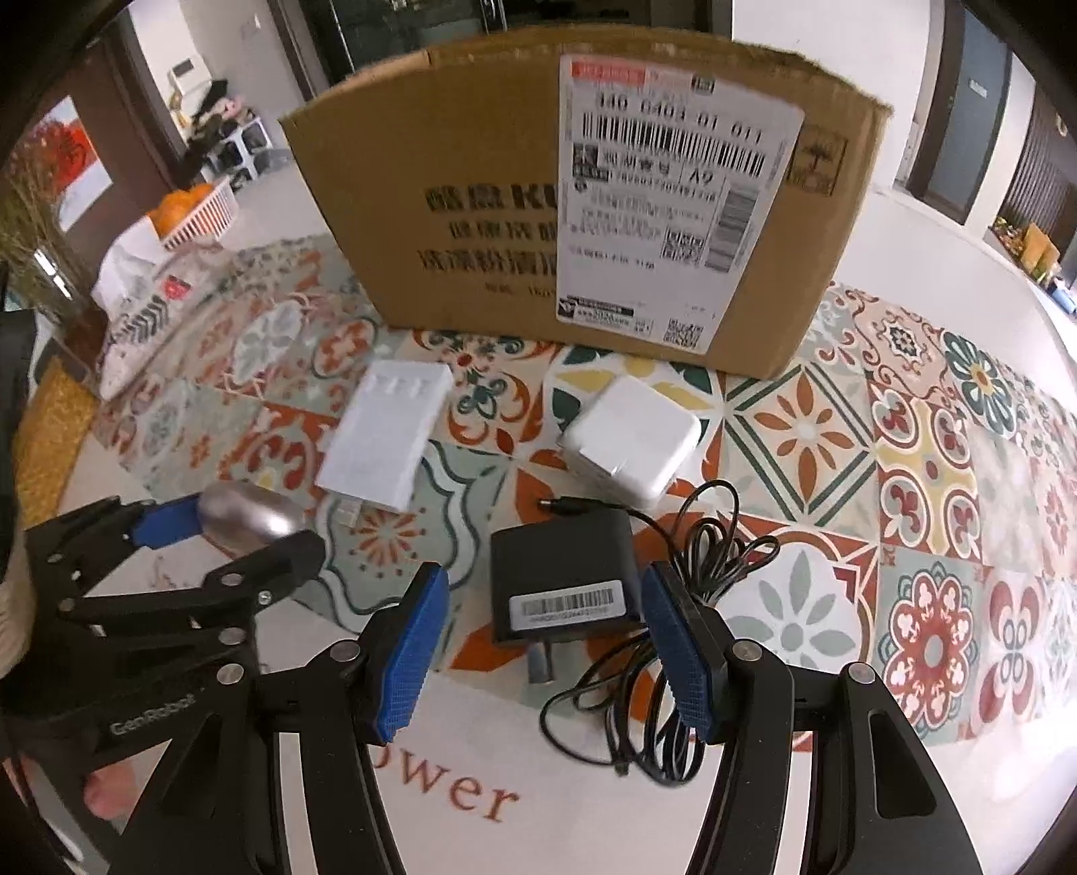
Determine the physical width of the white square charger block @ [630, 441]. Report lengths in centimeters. Somewhere near 4.3 centimeters.
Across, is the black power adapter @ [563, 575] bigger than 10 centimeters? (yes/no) no
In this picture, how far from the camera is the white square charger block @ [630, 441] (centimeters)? Somewhere near 15.5 centimeters.
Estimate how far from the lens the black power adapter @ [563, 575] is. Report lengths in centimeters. Its depth is about 13.4 centimeters.
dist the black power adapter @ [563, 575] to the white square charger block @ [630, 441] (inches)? Just about 2.2 inches.
